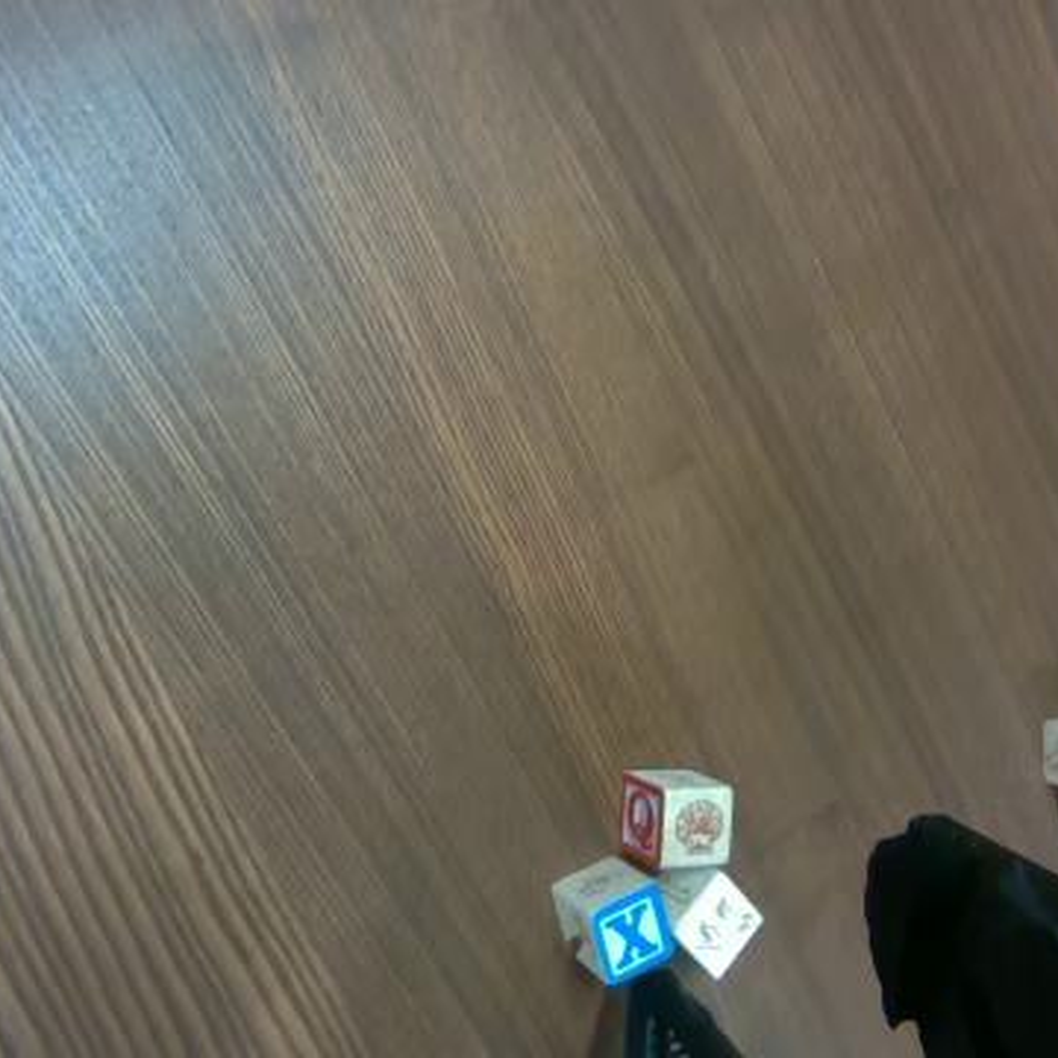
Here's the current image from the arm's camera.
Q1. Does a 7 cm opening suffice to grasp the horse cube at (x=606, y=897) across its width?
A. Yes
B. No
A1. A.

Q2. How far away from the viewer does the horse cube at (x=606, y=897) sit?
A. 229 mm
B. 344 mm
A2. B.

